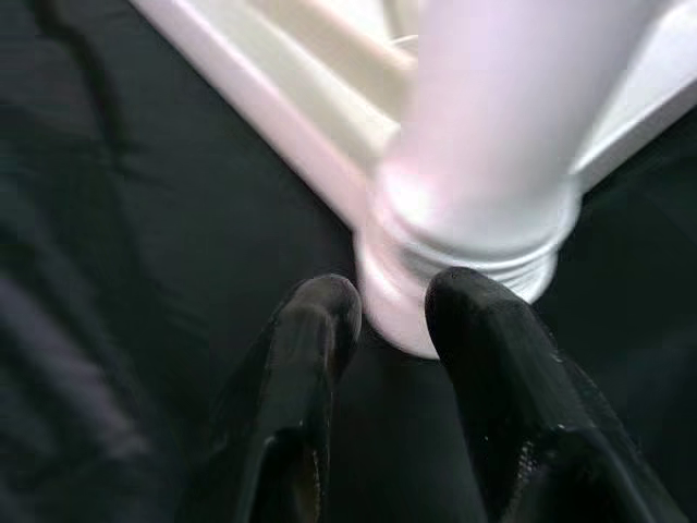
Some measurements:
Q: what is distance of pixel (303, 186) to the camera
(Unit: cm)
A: 18cm
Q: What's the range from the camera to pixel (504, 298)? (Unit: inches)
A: 3in
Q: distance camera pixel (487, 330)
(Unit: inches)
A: 3in
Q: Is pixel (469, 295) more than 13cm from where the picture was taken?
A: No
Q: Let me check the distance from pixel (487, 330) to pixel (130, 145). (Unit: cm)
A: 20cm
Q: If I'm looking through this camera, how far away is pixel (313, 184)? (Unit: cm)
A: 18cm
